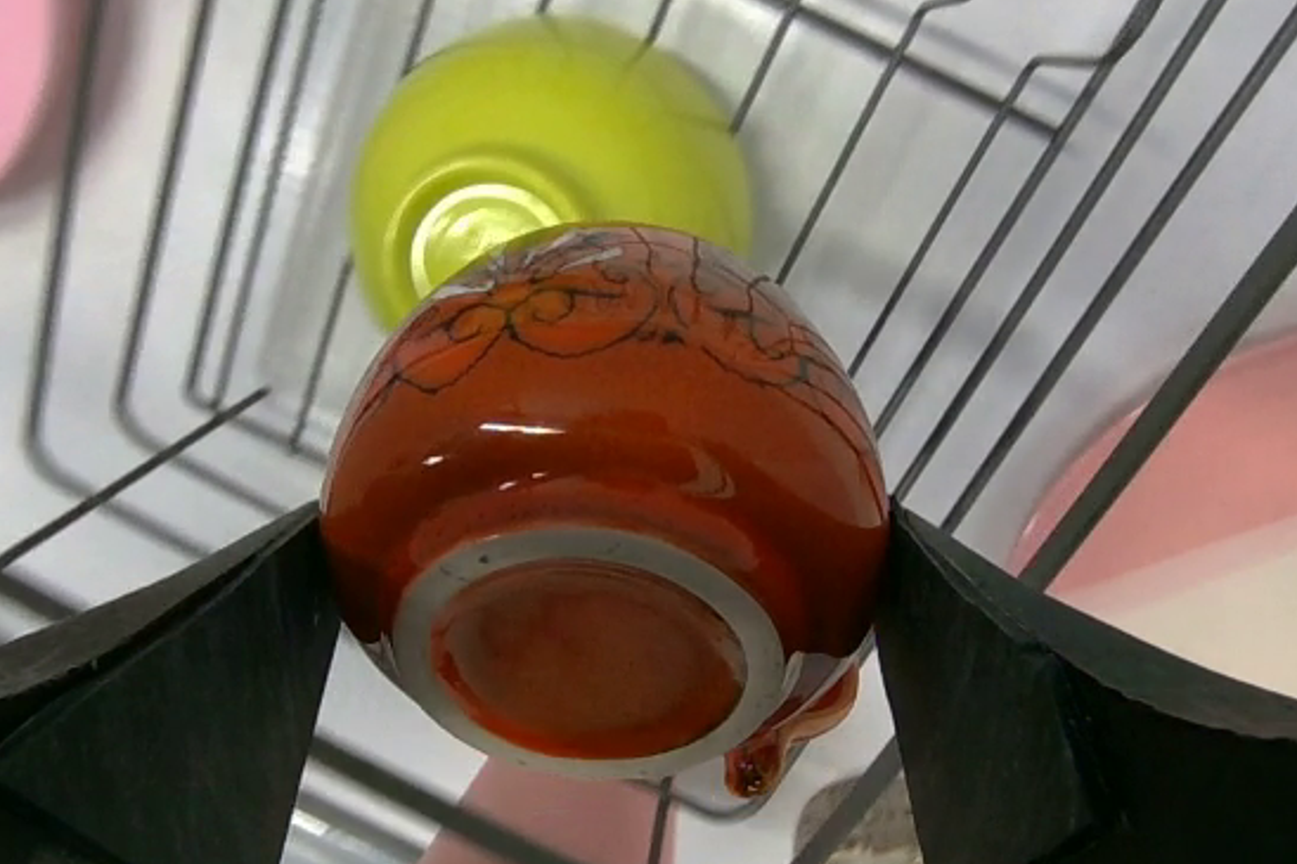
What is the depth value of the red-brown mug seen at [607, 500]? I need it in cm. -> 10.6
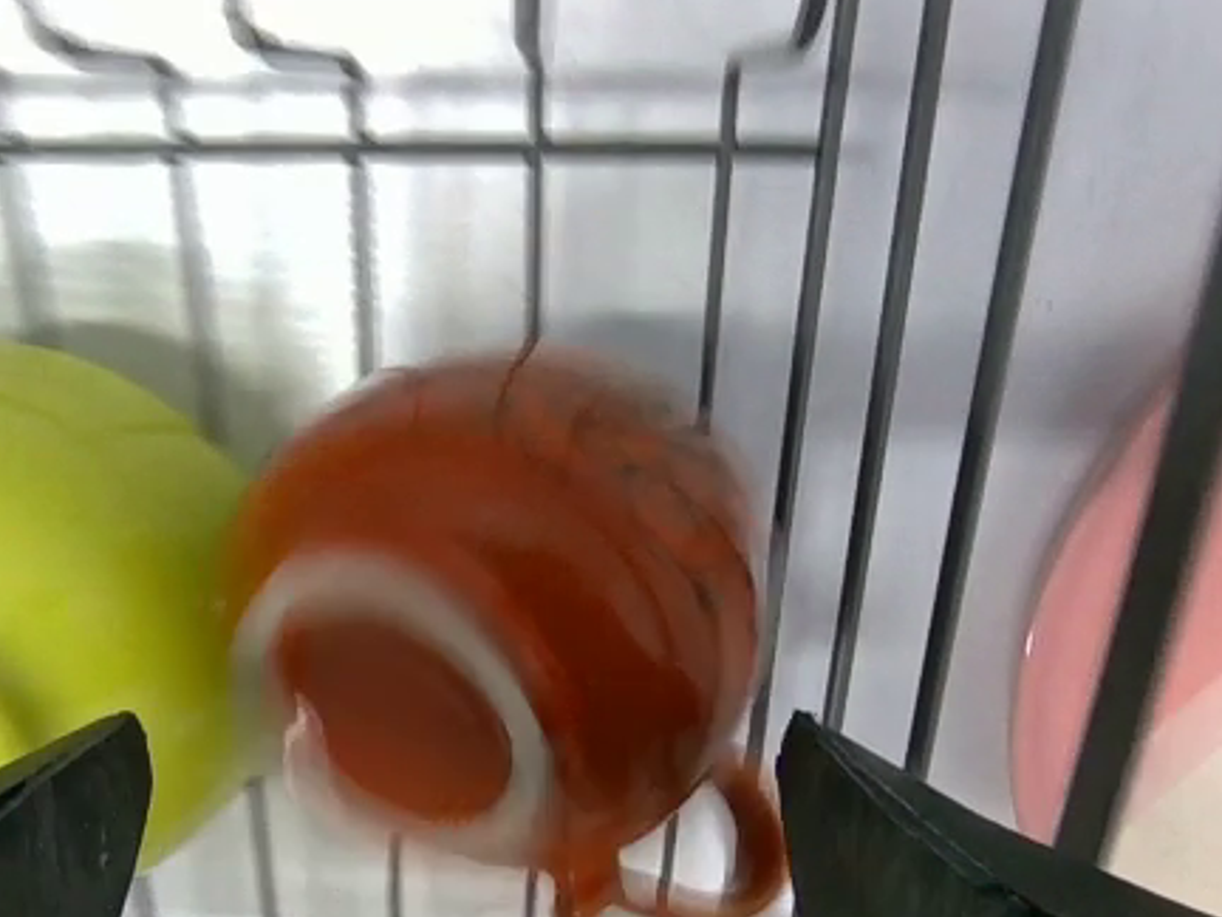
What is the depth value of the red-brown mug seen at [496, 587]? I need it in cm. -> 14.0
